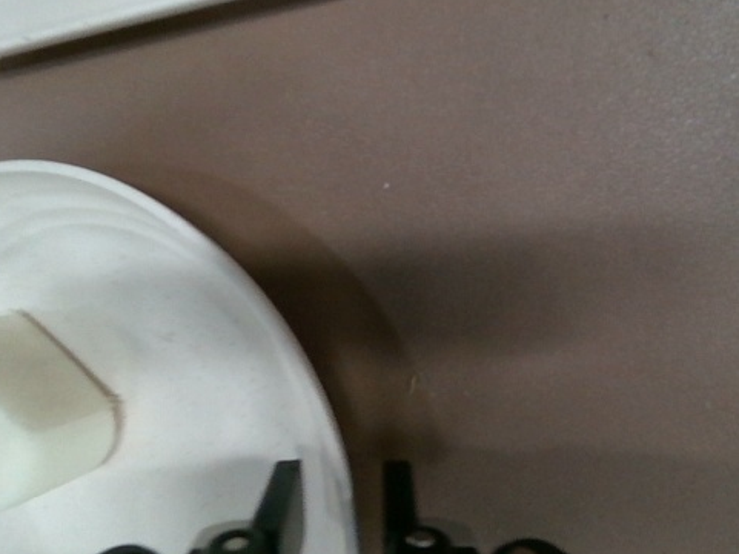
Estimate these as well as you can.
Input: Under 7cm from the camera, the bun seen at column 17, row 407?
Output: no
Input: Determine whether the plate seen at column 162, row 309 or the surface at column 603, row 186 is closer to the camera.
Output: The surface at column 603, row 186, it seems.
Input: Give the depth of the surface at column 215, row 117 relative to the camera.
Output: 17.0cm from the camera.
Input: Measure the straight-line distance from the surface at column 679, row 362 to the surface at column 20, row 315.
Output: It comes to 19.6cm.
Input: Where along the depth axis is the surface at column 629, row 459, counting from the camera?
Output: Depth: 14.3cm.
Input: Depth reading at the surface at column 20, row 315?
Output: It's 19.5cm away.
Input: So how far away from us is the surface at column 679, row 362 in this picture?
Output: Depth: 13.6cm.
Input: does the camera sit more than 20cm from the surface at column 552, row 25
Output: no
